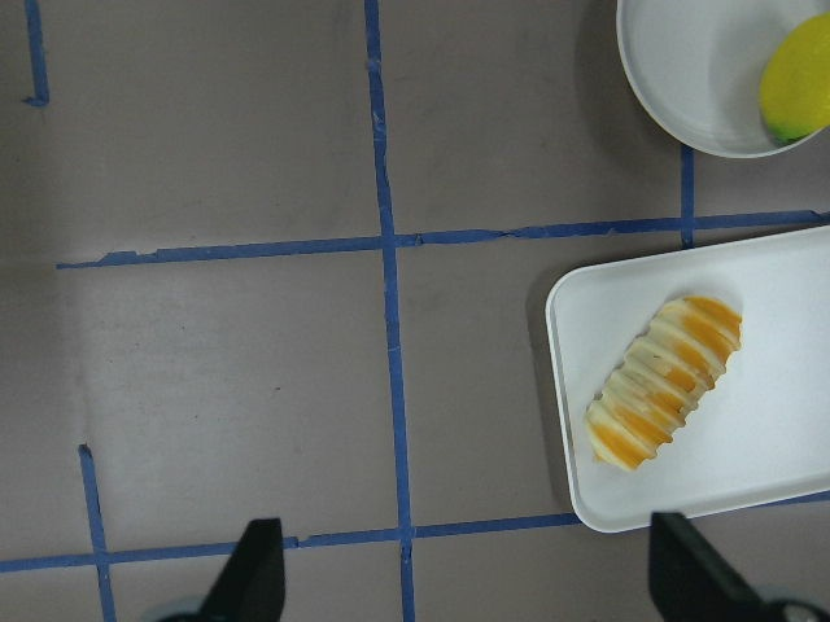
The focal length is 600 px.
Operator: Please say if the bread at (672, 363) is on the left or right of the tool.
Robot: right
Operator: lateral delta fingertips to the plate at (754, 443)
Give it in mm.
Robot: right: 267 mm
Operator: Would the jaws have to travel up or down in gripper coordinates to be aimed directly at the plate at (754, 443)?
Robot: down
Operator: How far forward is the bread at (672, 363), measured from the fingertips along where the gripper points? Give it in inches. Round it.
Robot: 11 in
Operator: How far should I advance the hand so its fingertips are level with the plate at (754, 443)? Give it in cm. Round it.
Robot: 33 cm
